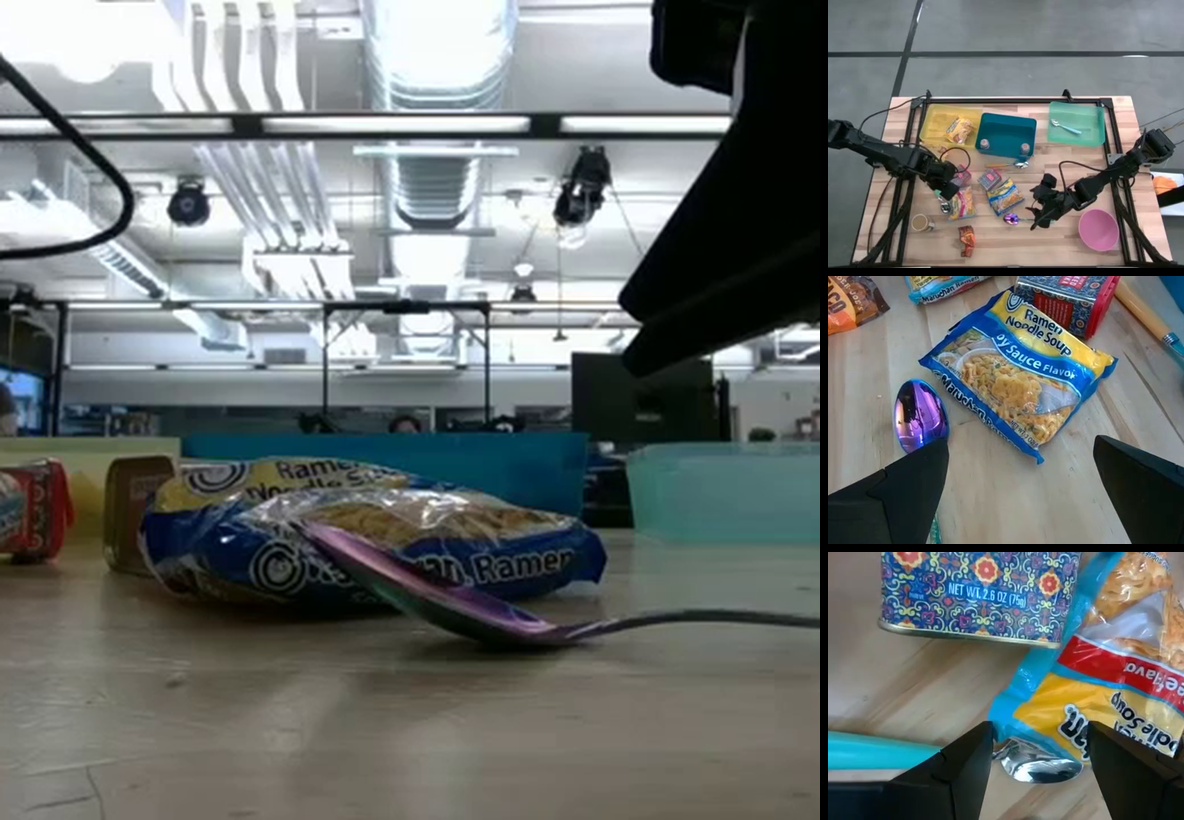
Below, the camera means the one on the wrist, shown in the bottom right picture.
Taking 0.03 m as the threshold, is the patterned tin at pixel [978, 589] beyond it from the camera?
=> yes
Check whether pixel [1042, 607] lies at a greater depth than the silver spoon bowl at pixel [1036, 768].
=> no
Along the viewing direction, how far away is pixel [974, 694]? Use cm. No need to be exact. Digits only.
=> 14
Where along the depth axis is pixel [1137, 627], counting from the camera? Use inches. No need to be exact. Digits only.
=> 4
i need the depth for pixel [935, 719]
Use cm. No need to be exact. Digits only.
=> 14
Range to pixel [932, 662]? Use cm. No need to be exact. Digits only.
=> 12
